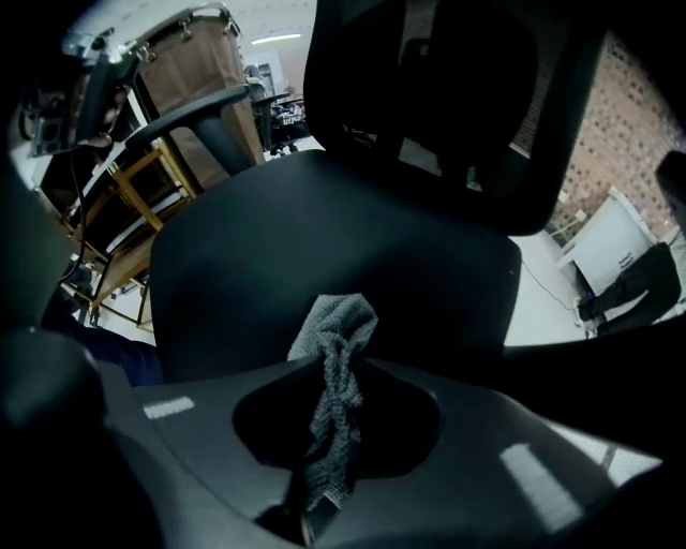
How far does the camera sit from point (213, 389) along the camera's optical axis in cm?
4.6

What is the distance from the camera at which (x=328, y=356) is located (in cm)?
9.4

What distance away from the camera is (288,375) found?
6.9 cm

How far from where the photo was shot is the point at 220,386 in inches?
1.91

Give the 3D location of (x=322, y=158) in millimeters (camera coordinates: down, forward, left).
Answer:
(-244, 292, 47)

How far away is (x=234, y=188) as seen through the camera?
0.234 meters

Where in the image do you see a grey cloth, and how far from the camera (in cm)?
(334, 386), 8.8 cm

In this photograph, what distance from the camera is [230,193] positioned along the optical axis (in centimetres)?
22.5

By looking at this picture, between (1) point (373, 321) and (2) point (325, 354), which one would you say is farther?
(1) point (373, 321)

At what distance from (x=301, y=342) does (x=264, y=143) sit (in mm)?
1240

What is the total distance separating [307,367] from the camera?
8.0 centimetres

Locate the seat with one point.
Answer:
(322, 236)

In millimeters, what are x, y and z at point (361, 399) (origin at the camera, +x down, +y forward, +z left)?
(76, 85, -11)

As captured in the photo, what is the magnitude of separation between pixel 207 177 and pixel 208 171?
2.6cm

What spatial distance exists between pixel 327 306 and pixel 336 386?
0.054 meters

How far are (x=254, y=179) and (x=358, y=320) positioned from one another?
30.0 cm

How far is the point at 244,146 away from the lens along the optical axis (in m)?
0.443

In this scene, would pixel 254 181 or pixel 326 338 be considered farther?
pixel 254 181

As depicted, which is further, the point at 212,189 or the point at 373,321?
the point at 212,189
